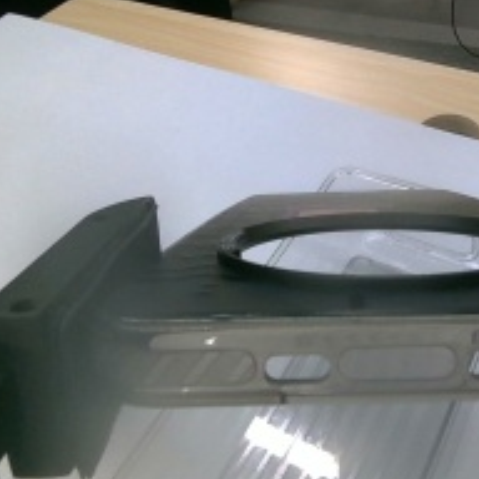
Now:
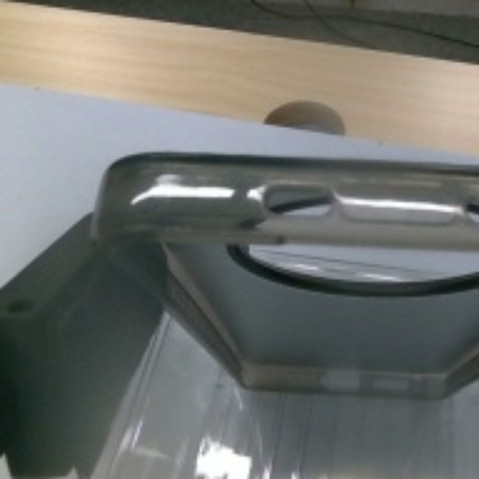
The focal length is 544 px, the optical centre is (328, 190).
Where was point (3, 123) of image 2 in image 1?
[247, 103]
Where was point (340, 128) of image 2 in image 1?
[477, 134]
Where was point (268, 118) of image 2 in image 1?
[424, 121]
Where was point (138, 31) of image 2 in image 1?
[345, 53]
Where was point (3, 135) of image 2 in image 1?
[246, 110]
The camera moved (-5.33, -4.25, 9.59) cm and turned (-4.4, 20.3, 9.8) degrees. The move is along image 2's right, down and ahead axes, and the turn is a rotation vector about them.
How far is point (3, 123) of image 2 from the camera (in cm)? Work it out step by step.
Same point in image 1: (247, 103)
Lens distortion: small
Corrected for the turn = (247, 103) rotated by (4.4, -20.3, -9.8) degrees = (6, 80)
Disparity in y = 80 - 123 = -43 px
Pixels from centre = 80 - 190 = -110 px
Depth = (focal length * move down - pixels from centre * move ahead) / disparity = (544 * (-4.25) - (-110) * 9.59) / (-43) = (-2312 - (-1054.9)) / (-43) = -1257.1 / (-43) = 29.2 cm
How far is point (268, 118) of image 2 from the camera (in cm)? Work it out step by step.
Same point in image 1: (424, 121)
Lens distortion: small
Corrected for the turn = (424, 121) rotated by (4.4, -20.3, -9.8) degrees = (213, 78)
Disparity in x = 213 - 268 = -55 px
Pixels from centre = 213 - 328 = -115 px
Depth = (focal length * move right - pixels from centre * move ahead) / disparity = (544 * (-5.33) - (-115) * 9.59) / (-55) = (-2899.52 - (-1102.85)) / (-55) = -1796.67 / (-55) = 32.7 cm
